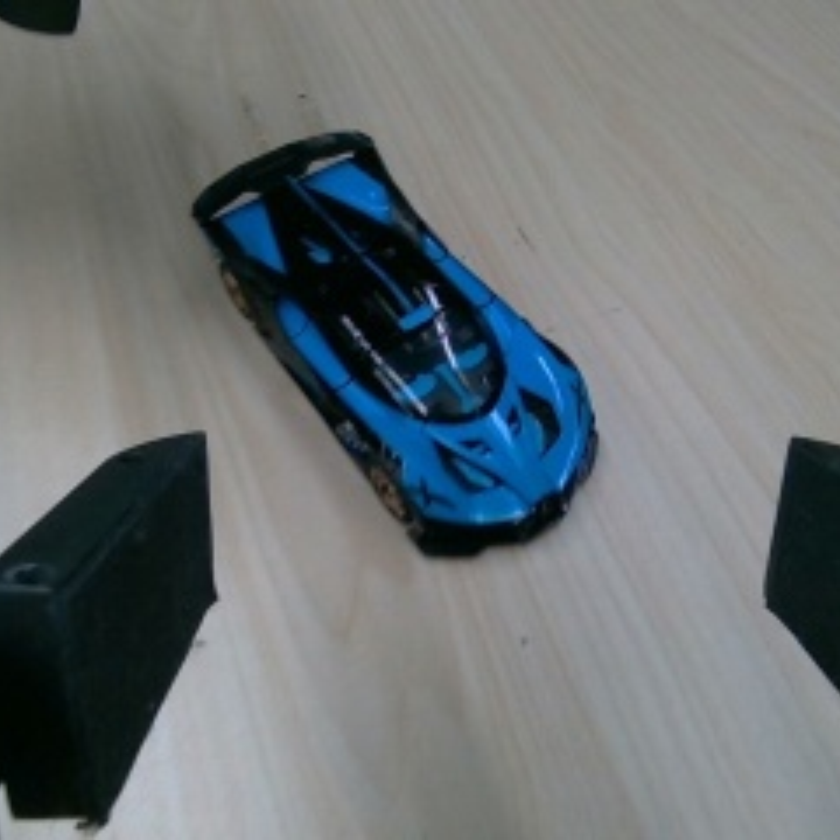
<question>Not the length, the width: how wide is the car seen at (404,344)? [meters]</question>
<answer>0.06 meters</answer>
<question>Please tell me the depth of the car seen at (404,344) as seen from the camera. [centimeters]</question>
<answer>22 centimeters</answer>
